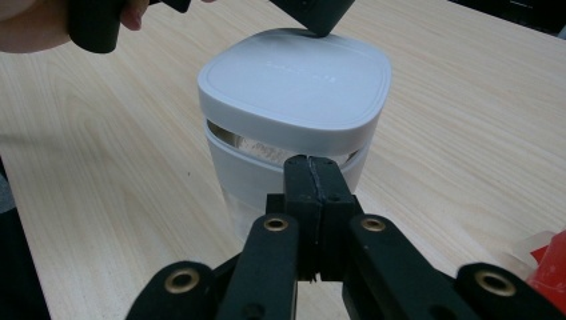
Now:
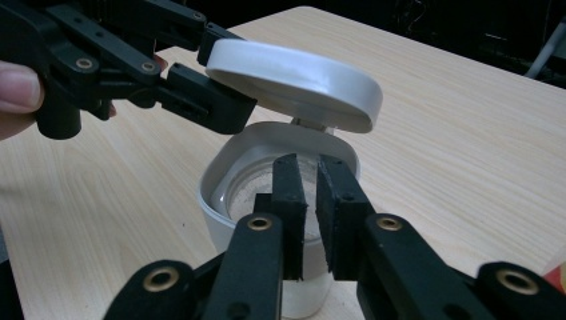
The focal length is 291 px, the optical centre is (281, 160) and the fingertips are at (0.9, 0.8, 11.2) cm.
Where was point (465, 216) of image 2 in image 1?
[481, 175]
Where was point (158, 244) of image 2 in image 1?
[162, 192]
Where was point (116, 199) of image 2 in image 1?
[120, 147]
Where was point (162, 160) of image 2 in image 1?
[165, 109]
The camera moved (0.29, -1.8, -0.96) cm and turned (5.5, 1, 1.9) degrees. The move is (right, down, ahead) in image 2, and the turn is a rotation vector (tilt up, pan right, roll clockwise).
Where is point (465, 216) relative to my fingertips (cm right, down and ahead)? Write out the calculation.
Match in image 1: (481, 175)
Lens distortion: small
Without the rotation = (481, 175) rotated by (-5.5, -1, -1.9) degrees = (476, 196)
Parallax in y = 196 - 216 = -20 px
Pixels from centre = 196 - 160 = 36 px
Depth = (focal length * move down - pixels from centre * move ahead) / parallax = (291 * (-1.8) - 36 * (-0.96)) / (-20) = (-523.8 - (-34.56)) / (-20) = -489.24 / (-20) = 24.5 cm
Right of the camera: about 15.7 cm
Down from the camera: about 4.8 cm
Offset = (right, down, depth) - fingertips = (15.7, 4.8, 24.5) - (0.9, 0.8, 11.2) = (14.8, 4.0, 13.3) cm
Is that point where the fingertips would close? no
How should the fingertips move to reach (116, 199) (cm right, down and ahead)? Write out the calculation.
Match in image 1: (120, 147)
Lens distortion: small
Without the rotation = (120, 147) rotated by (-5.5, -1, -1.9) degrees = (113, 180)
Parallax in y = 180 - 199 = -19 px
Pixels from centre = 180 - 160 = 20 px
Depth = (focal length * move down - pixels from centre * move ahead) / parallax = (291 * (-1.8) - 20 * (-0.96)) / (-19) = (-523.8 - (-19.2)) / (-19) = -504.6 / (-19) = 26.6 cm
Right of the camera = (x - centre x) * depth / focal length = (116 - 281) * 26.6 / 291 = -15.1 cm
Down from the camera = (y - centre y) * depth / focal length = (199 - 160) * 26.6 / 291 = 3.6 cm
Offset = (right, down, depth) - fingertips = (-15.1, 3.6, 26.6) - (0.9, 0.8, 11.2) = (-16.0, 2.8, 15.4) cm
Is that point where the fingertips would close? no
